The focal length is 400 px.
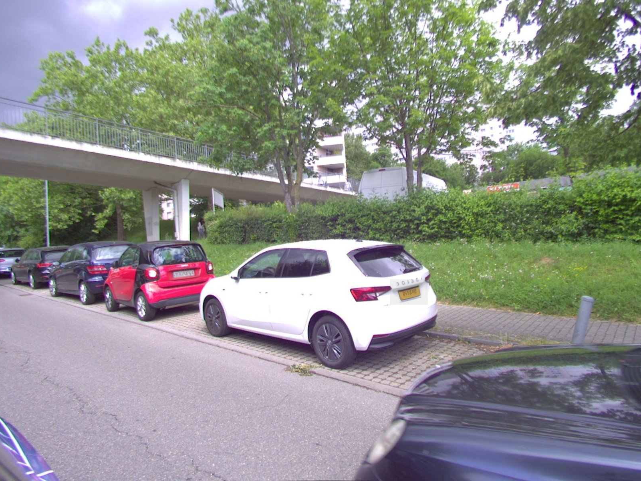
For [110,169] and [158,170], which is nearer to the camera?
[110,169]

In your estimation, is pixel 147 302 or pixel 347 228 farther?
pixel 347 228

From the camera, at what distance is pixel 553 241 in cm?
952

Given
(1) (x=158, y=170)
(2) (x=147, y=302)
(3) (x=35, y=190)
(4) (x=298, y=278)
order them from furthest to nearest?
(3) (x=35, y=190)
(1) (x=158, y=170)
(2) (x=147, y=302)
(4) (x=298, y=278)

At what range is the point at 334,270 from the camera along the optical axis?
15.7 ft

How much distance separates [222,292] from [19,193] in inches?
1274

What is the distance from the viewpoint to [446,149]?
41.9 feet

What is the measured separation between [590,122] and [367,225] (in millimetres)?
8806

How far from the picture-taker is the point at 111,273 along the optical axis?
9.23 metres

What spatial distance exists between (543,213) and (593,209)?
40.7 inches

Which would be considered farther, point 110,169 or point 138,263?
point 110,169

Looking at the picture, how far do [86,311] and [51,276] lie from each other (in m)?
4.03

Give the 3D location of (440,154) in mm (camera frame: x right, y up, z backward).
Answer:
(3729, 2599, -12355)

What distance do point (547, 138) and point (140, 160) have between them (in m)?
17.4

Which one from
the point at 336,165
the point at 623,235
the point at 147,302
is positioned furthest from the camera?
the point at 336,165

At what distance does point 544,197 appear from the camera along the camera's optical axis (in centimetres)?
977

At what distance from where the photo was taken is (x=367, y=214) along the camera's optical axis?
501 inches

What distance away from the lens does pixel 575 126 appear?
495cm

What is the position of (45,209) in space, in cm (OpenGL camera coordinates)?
(-2130, 230, -3150)

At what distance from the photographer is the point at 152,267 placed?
792 cm

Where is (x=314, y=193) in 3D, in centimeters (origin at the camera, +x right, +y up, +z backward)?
(-43, 361, -3181)

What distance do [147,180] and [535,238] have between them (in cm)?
1880

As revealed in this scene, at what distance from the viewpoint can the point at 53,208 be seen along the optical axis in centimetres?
3077
